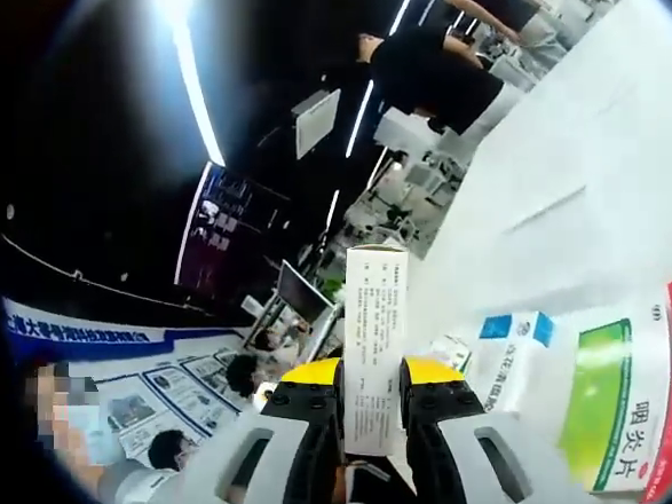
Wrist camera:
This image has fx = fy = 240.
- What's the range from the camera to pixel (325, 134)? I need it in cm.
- 385.9 cm
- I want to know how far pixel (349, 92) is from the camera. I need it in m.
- 3.588 m
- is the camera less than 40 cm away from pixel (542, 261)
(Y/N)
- Y
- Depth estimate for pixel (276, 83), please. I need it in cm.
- 238.9 cm
